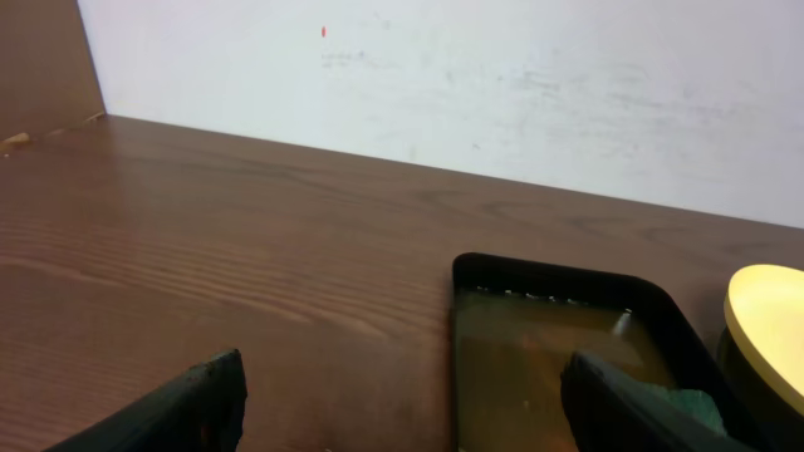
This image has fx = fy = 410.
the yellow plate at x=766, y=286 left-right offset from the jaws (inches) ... right 12.9
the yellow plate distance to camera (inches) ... 14.5
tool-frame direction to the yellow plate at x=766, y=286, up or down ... down
